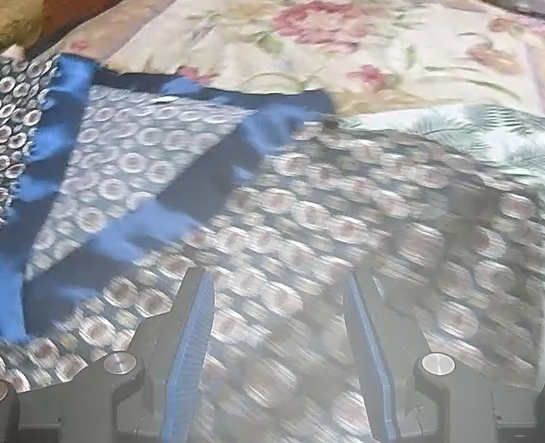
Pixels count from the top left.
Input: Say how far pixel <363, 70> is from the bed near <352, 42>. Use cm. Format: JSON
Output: {"result_cm": 14.2}
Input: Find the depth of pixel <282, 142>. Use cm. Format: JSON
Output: {"result_cm": 25.9}
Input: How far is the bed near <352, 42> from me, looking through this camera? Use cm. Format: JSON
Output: {"result_cm": 97.0}
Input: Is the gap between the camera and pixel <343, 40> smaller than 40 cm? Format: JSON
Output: {"result": false}
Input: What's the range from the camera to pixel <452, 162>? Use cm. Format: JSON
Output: {"result_cm": 25.7}
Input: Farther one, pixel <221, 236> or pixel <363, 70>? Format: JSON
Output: {"result": "pixel <363, 70>"}
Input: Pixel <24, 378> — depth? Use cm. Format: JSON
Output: {"result_cm": 18.1}
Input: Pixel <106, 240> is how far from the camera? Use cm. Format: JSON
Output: {"result_cm": 23.8}
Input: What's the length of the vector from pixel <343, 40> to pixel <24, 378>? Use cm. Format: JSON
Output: {"result_cm": 98.7}
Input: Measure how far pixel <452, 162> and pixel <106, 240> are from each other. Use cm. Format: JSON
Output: {"result_cm": 21.2}
